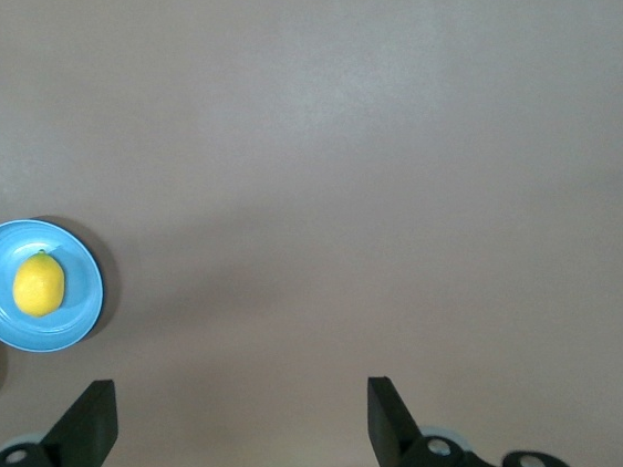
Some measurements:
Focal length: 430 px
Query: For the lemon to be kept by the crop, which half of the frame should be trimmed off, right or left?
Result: right
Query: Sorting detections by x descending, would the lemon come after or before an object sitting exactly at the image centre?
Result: after
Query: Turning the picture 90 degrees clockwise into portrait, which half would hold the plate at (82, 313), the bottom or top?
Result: top
